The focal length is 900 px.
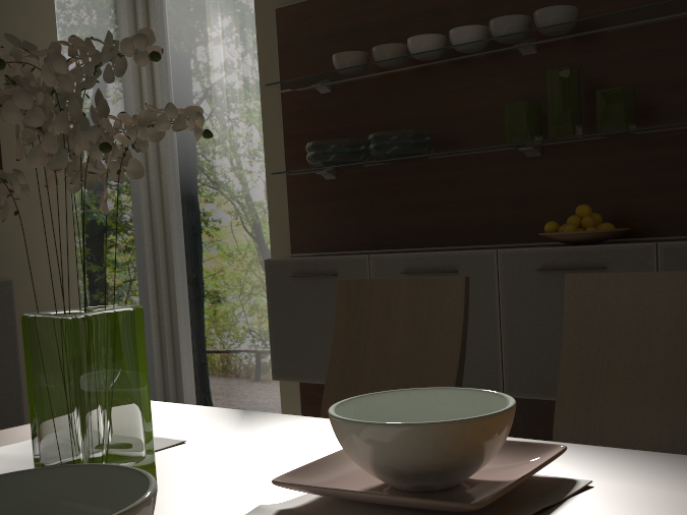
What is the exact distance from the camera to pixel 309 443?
1.43 meters

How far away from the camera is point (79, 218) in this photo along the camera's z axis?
16.5ft

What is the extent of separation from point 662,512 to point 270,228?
3.81m

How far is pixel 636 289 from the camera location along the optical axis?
1.68 m

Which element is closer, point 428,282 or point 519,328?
point 428,282

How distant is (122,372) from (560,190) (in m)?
2.75

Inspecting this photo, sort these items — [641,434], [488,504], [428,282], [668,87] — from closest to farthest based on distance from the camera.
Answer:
[488,504], [641,434], [428,282], [668,87]

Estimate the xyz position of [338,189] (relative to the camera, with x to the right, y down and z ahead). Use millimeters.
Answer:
(-23, -322, 4336)

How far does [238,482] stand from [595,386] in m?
0.78

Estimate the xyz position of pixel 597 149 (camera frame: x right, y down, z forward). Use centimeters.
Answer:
(99, -42, 350)

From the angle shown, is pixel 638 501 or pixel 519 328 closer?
pixel 638 501

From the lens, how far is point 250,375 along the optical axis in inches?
197

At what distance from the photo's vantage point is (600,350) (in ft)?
5.57

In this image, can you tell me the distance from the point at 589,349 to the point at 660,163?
186 centimetres

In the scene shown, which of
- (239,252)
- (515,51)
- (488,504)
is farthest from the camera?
(239,252)

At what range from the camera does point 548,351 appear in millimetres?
3299

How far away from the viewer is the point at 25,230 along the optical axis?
4.63m

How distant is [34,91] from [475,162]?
9.46 ft

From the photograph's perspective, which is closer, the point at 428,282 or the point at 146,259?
the point at 428,282

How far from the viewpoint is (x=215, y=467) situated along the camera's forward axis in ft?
4.30

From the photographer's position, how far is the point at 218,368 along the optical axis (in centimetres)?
518

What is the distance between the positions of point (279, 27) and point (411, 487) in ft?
12.3

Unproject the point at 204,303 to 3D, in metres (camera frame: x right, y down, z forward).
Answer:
(-0.80, 0.27, 5.22)
